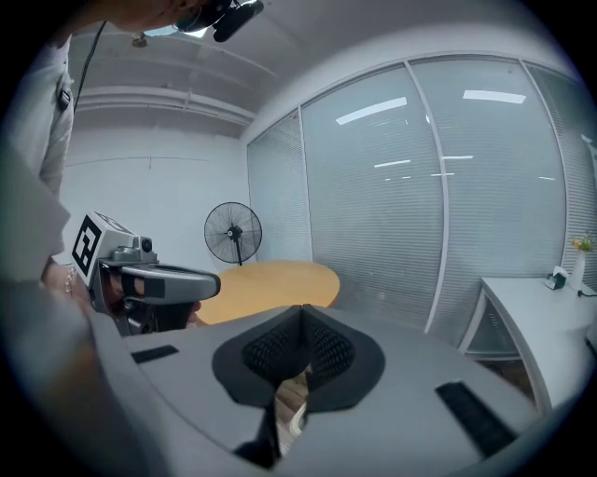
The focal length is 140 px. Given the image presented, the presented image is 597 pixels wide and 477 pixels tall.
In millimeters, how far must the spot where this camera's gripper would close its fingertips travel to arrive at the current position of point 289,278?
884

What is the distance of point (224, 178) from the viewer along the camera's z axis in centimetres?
177.6

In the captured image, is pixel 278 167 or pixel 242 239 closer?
pixel 278 167

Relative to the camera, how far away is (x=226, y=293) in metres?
0.744

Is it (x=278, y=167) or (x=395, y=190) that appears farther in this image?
(x=278, y=167)

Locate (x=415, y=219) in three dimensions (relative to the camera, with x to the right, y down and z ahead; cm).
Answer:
(76.4, -12.1, 77.9)

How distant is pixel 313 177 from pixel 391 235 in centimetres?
81.5

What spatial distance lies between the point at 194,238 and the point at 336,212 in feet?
5.551

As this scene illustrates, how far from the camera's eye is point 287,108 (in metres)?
1.258

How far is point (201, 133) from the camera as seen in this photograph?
148.2 centimetres

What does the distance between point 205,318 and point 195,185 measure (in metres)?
1.713

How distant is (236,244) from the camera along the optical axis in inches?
67.37

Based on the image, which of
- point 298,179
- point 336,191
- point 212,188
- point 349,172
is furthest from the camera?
point 212,188

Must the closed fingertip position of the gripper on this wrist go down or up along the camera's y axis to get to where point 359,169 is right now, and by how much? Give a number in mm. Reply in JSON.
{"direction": "up", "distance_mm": 575}

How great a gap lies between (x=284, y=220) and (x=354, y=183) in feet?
2.719

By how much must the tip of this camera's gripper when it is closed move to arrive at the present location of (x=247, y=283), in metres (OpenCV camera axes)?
(-0.343, 0.255, 0.780)

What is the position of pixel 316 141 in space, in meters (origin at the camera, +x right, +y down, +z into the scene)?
(0.151, -0.883, 1.137)

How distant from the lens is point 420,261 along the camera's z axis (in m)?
0.790

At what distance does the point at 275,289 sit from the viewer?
0.808 m

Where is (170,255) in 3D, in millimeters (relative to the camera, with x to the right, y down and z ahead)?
(-1553, 216, 1331)

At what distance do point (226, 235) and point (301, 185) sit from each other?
3.712 feet

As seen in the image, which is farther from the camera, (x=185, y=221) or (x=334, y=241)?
(x=185, y=221)

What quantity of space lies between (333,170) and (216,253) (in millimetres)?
1612

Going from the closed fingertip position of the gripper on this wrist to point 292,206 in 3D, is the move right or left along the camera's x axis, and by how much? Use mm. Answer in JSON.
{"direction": "left", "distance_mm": 73}

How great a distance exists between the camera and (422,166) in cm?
68.3

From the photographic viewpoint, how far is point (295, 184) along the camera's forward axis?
138.1 centimetres

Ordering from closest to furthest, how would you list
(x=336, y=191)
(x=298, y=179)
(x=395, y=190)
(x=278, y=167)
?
(x=395, y=190) → (x=336, y=191) → (x=298, y=179) → (x=278, y=167)
